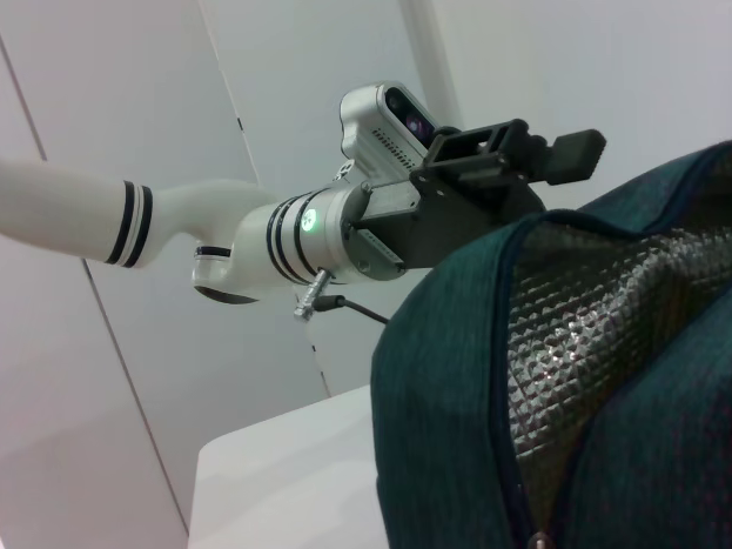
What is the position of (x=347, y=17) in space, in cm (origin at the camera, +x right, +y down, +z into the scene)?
(-3.7, -51.6, 143.9)

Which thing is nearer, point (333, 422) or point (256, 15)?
point (333, 422)

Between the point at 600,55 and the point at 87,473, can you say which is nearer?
the point at 600,55

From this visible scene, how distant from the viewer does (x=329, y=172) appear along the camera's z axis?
58.87 inches

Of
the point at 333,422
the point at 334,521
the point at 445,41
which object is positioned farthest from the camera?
the point at 445,41

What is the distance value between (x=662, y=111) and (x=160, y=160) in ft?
3.493

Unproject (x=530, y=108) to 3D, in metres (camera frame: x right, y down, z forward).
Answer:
(0.248, -0.250, 1.074)

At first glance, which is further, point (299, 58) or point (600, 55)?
point (299, 58)

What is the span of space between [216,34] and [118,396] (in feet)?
2.693

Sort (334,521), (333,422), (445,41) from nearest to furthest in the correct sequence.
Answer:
(334,521)
(333,422)
(445,41)

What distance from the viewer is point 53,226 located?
53.3cm

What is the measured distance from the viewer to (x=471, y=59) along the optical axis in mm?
1252

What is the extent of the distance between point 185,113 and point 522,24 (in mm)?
768

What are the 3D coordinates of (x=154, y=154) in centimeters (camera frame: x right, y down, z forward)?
(-44.2, -25.1, 150.5)

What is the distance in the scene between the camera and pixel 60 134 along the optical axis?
1.489 m

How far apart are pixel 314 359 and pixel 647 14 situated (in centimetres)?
113.3

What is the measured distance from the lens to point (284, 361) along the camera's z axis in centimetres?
167.2

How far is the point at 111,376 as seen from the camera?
161.5 cm

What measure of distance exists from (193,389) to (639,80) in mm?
1221

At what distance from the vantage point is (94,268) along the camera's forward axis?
5.168ft

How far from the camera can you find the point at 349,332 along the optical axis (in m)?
1.657

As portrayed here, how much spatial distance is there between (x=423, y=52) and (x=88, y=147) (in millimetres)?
719

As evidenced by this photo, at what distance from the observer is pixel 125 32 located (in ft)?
4.788
